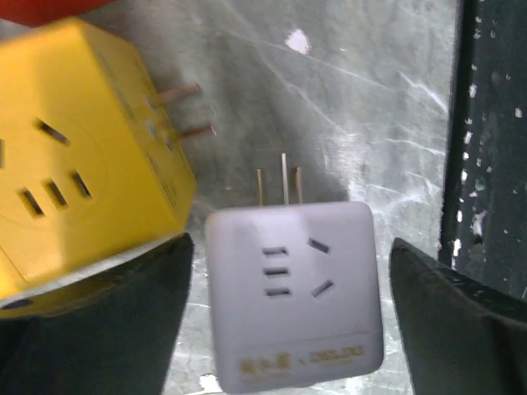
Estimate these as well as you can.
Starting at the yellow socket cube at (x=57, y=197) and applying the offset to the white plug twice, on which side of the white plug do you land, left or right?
right
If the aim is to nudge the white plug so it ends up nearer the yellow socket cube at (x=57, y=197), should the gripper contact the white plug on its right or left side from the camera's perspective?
right
